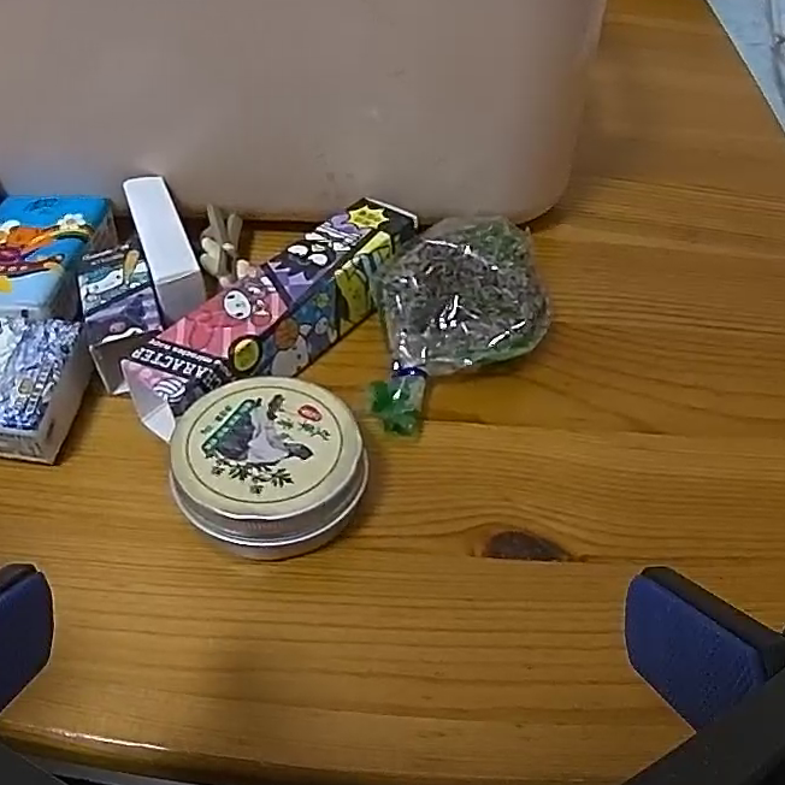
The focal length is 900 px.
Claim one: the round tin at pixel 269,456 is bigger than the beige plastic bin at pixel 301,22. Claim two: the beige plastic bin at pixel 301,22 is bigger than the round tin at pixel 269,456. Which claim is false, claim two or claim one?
claim one

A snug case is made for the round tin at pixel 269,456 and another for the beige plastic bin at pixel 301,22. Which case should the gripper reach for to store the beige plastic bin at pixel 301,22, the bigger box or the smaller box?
the bigger box

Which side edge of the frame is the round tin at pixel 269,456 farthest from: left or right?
right

